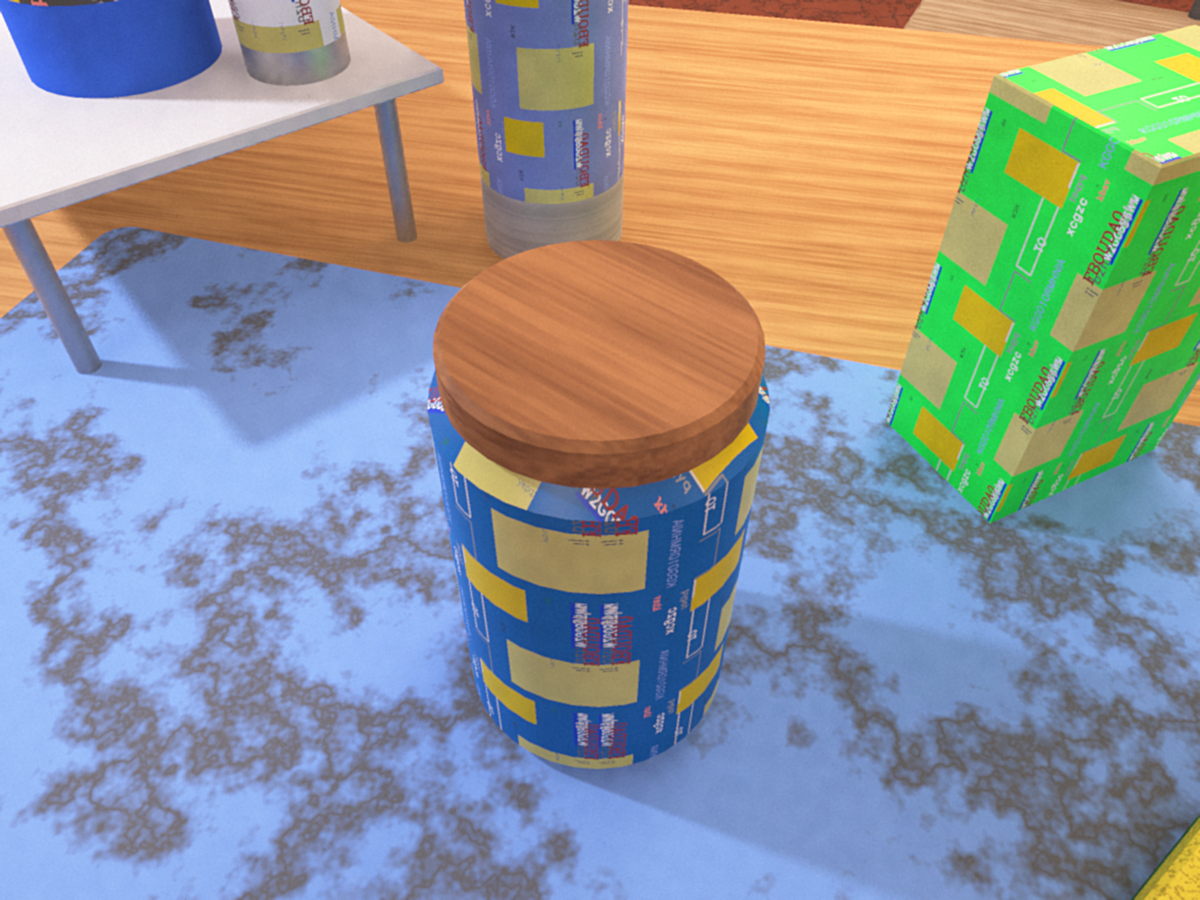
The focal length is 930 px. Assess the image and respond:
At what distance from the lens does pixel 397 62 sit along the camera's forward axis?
446 mm

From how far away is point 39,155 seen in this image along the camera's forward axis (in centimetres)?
38.2

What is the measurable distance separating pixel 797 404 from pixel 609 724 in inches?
7.85

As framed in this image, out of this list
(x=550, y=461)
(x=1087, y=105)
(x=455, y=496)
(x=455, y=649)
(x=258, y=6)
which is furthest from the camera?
(x=258, y=6)

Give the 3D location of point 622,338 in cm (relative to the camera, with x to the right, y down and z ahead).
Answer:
(0.5, -2.6, 22.0)

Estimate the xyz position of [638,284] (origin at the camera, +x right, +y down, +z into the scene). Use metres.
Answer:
(0.010, -0.042, 0.235)

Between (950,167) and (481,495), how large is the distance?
470mm

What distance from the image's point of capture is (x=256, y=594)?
34.7 centimetres

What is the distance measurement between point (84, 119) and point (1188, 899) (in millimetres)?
488

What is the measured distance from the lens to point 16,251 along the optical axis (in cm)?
38.5

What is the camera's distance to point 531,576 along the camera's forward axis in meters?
0.227

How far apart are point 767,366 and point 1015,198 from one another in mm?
150

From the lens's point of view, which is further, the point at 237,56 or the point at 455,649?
the point at 237,56

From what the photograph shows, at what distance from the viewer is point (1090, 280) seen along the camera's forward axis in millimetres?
294

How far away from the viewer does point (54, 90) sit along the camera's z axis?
41.9cm

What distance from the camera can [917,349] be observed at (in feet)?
1.243

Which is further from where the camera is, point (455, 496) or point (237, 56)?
point (237, 56)
